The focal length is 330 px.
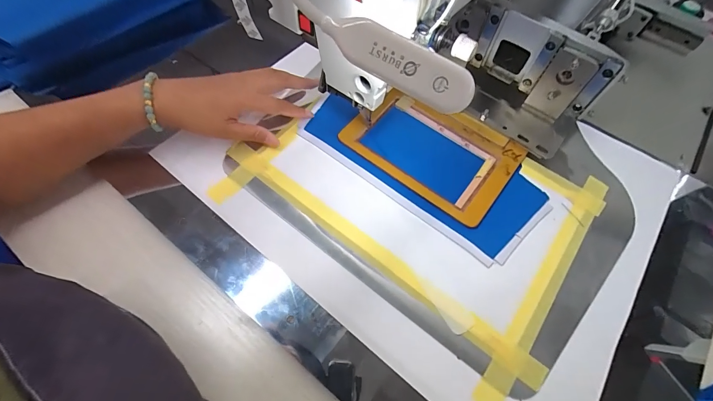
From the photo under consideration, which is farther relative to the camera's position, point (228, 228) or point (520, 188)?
point (520, 188)

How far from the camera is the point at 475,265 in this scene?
353 mm

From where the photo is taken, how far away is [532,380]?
0.300m

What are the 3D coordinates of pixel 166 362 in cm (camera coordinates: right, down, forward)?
(-14.0, 12.0, 24.5)

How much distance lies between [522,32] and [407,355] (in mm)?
391

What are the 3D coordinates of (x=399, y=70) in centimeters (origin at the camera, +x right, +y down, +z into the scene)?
(2.7, -8.3, 21.3)

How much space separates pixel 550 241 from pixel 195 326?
37.7 centimetres

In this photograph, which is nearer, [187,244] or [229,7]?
[187,244]

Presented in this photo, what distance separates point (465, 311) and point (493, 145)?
0.210 m

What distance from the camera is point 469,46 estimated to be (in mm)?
290

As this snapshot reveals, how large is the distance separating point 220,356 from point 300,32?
31.7 cm

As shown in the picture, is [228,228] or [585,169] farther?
[585,169]

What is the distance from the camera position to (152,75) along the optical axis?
35.2cm

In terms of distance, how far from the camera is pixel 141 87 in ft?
1.114

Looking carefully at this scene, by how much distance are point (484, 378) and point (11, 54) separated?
2.177ft

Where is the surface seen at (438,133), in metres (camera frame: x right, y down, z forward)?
(0.105, -0.086, 0.426)

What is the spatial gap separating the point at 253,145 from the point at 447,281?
27.2 centimetres

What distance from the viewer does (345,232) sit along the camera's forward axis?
36.2 centimetres

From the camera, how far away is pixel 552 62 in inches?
14.89

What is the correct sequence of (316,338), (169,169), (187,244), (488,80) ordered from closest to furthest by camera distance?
1. (316,338)
2. (187,244)
3. (169,169)
4. (488,80)

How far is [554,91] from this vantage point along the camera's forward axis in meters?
0.398

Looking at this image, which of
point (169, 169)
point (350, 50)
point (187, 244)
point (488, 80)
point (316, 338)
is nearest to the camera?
point (350, 50)

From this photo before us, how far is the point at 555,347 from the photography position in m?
0.313
